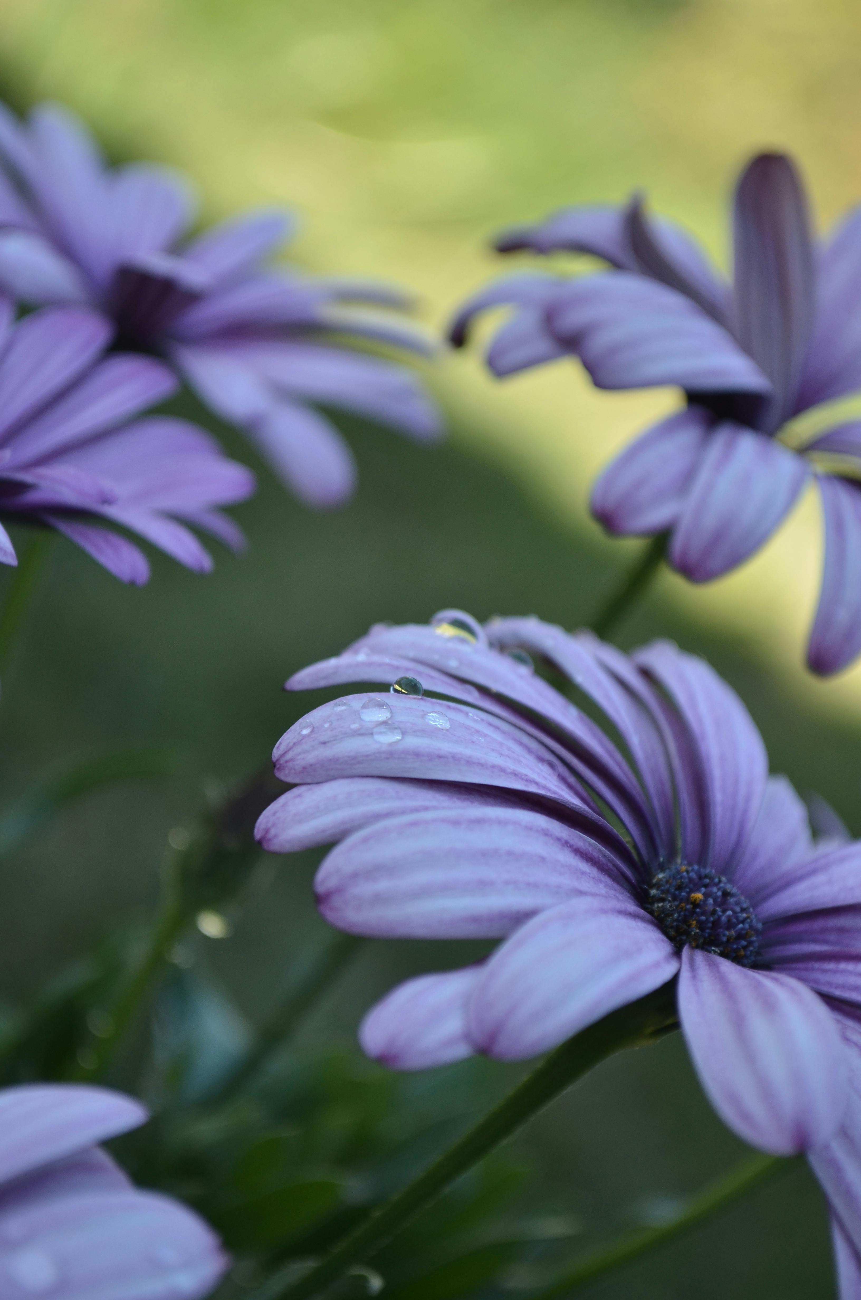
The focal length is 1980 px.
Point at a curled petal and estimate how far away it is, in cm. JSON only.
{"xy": [762, 1053], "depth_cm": 13.7}
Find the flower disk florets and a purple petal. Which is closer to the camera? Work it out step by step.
Flower disk florets: pixel (704, 913), depth ≈ 16.2 cm
Purple petal: pixel (458, 873), depth ≈ 14.2 cm
Depths: 14.2 < 16.2
Answer: purple petal
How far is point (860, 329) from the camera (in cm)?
22.5
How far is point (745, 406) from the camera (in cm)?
20.9
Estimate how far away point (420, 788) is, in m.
0.149
